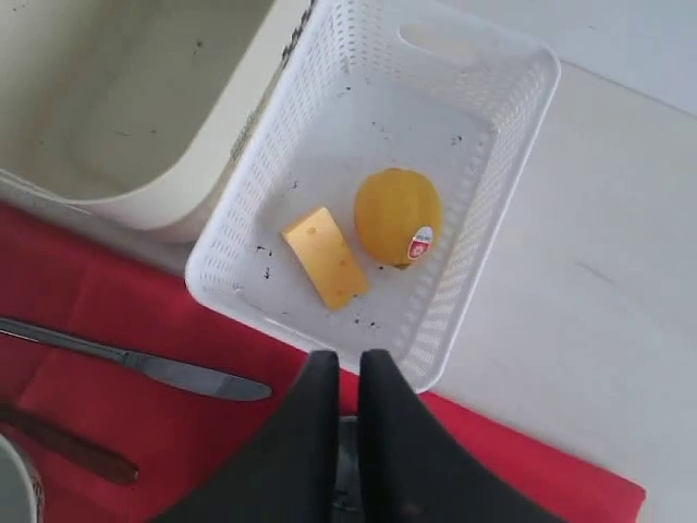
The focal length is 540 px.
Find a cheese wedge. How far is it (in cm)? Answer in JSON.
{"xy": [323, 258], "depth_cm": 35.0}
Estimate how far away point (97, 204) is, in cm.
24.2
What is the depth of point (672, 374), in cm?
36.3
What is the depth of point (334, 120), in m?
0.397
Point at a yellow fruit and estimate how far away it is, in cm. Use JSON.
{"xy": [398, 216], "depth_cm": 32.8}
